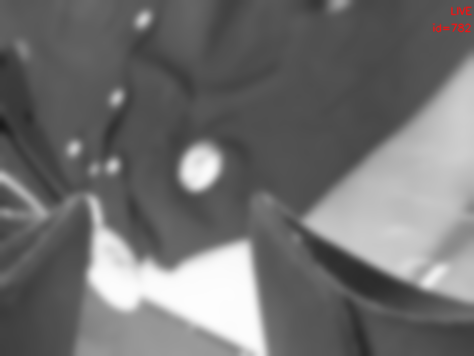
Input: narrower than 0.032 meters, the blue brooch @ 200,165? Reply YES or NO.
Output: NO
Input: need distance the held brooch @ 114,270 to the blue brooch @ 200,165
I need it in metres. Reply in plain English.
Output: It's about 0.202 meters.
